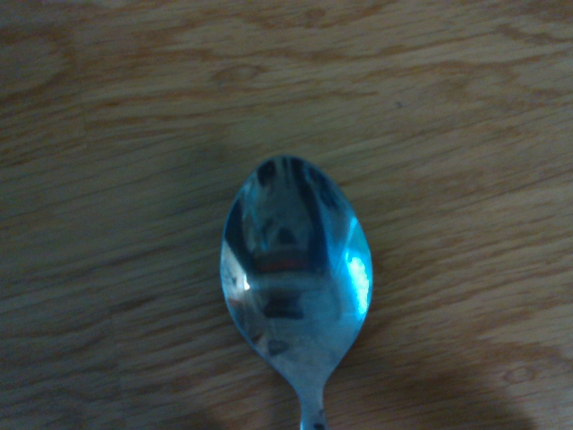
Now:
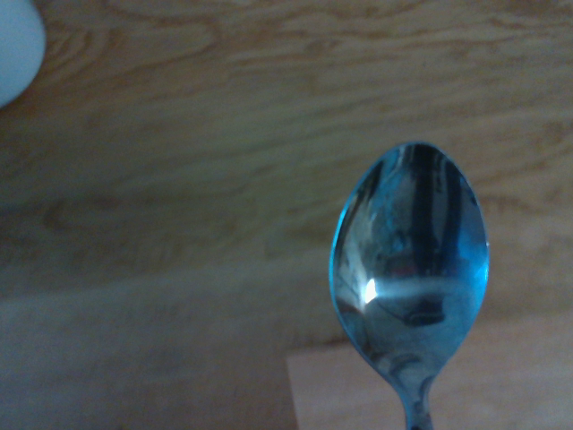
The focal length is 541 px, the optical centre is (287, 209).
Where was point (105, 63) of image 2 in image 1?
out of view
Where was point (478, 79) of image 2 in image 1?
[485, 127]
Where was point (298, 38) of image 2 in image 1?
[199, 61]
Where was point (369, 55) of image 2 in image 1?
[311, 89]
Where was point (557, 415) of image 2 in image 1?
out of view
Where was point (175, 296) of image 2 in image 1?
out of view
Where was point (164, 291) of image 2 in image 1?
out of view
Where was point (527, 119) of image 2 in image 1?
[565, 194]
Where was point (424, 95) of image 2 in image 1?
[400, 155]
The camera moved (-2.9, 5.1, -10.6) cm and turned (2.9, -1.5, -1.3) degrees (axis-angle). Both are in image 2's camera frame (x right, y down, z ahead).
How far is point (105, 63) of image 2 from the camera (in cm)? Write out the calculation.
In image 1: out of view, so can't triangulate
Estimated depth: about 29.4 cm
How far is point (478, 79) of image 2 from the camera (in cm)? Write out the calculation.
In image 1: (485, 127)
Lens distortion: small
Without the rotation = (485, 127) rotated by (-2.9, 1.5, 1.3) degrees = (501, 159)
Parallax in y = 159 - 79 = 80 px
Pixels from centre = 159 - 209 = -50 px
Depth = (focal length * move down - pixels from centre * move ahead) / parallax = (541 * 5.1 - (-50) * (-10.6)) / 80 = (2759.1 - 530) / 80 = 2229.1 / 80 = 27.9 cm
